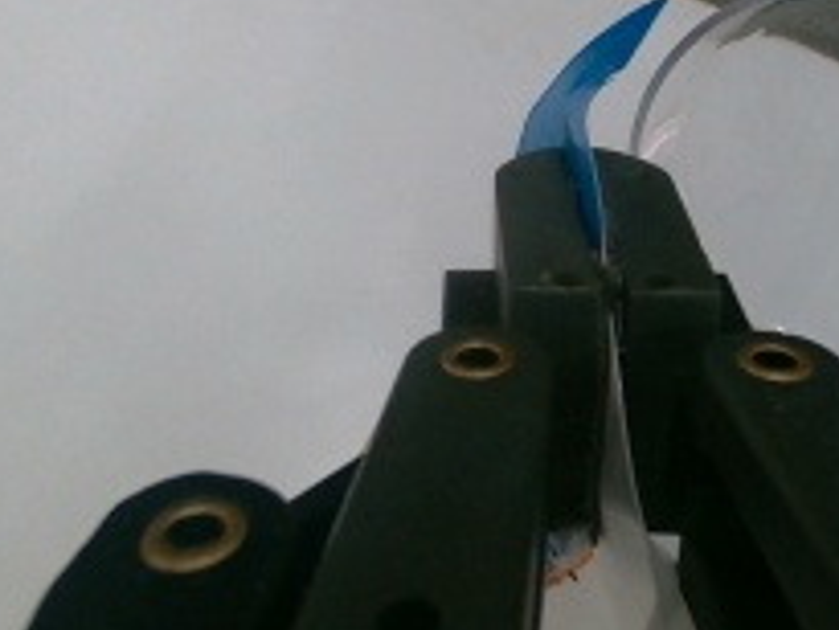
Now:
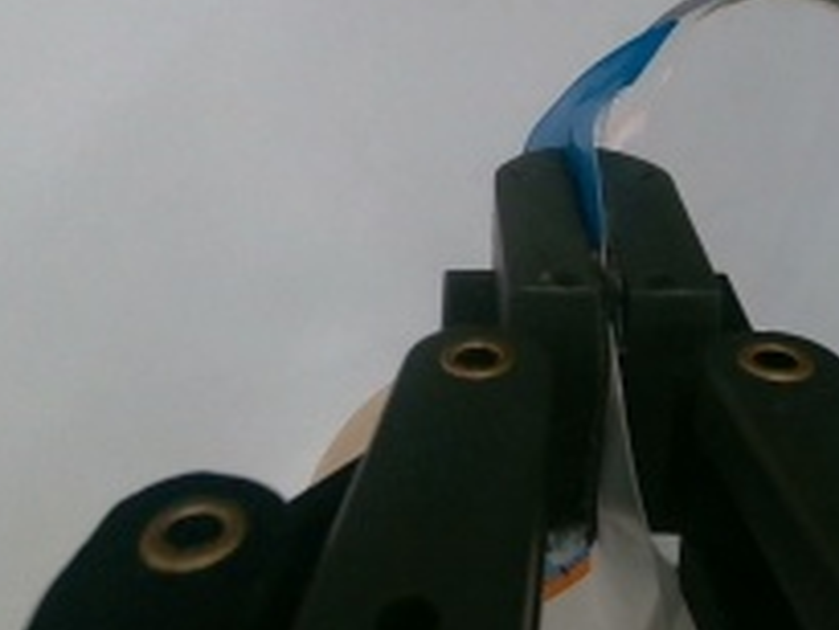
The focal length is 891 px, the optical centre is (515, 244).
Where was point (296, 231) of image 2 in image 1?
[322, 254]
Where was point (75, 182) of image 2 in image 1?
[114, 201]
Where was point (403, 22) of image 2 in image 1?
[429, 64]
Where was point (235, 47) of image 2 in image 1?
[270, 81]
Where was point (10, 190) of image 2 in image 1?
[52, 206]
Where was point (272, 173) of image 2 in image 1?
[301, 200]
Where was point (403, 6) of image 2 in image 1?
[430, 49]
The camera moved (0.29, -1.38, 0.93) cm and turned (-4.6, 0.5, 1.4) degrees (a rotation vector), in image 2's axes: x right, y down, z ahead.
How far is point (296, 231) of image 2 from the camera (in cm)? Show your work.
Same point in image 1: (322, 254)
Lens distortion: small
Without the rotation = (322, 254) rotated by (4.6, -0.5, -1.4) degrees = (313, 187)
Parallax in y = 187 - 231 = -44 px
Pixels from centre = 187 - 244 = -57 px
Depth = (focal length * move down - pixels from centre * move ahead) / parallax = (891 * (-1.38) - (-57) * 0.93) / (-44) = (-1229.58 - (-53.01)) / (-44) = -1176.57 / (-44) = 26.7 cm
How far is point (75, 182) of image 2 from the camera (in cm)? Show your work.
Same point in image 1: (114, 201)
Lens distortion: small
Without the rotation = (114, 201) rotated by (4.6, -0.5, -1.4) degrees = (100, 139)
Parallax in y = 139 - 182 = -43 px
Pixels from centre = 139 - 244 = -105 px
Depth = (focal length * move down - pixels from centre * move ahead) / parallax = (891 * (-1.38) - (-105) * 0.93) / (-43) = (-1229.58 - (-97.65)) / (-43) = -1131.93 / (-43) = 26.3 cm
